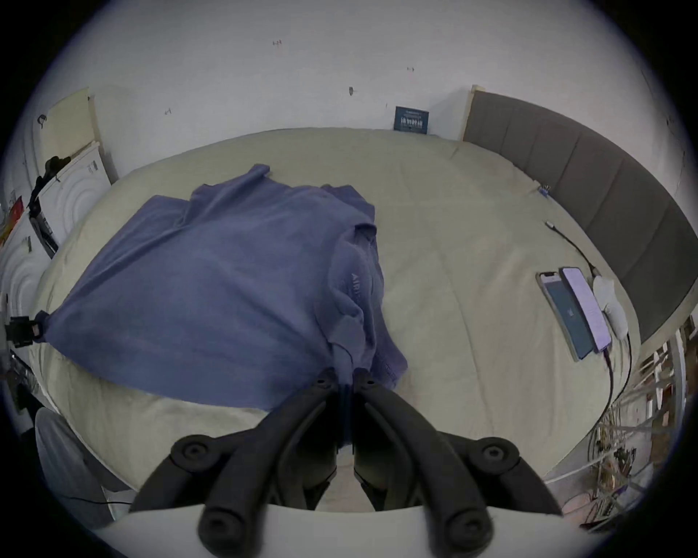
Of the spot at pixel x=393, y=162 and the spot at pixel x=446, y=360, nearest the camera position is the spot at pixel x=446, y=360.
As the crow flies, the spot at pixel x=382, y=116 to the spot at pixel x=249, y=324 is 108 centimetres.
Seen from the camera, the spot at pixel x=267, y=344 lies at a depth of 15 centimetres.
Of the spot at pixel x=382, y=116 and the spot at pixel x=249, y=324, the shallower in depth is the spot at pixel x=249, y=324.
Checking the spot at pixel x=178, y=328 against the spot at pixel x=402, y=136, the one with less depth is the spot at pixel x=178, y=328.
